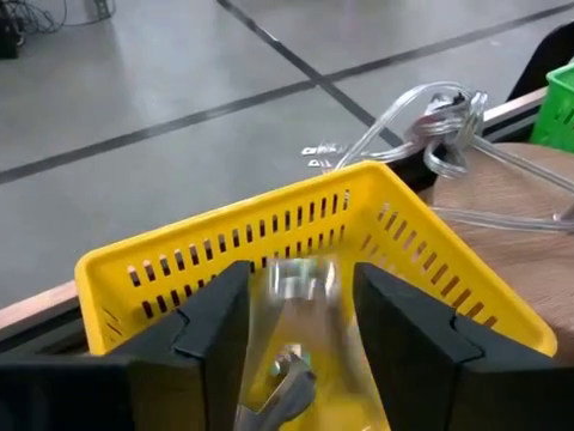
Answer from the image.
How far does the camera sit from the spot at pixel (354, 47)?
2.07 m

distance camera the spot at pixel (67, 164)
1.40 m

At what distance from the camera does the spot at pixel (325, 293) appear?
0.19 m

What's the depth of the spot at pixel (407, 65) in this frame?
1.98 m

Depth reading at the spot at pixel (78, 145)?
1.48 m

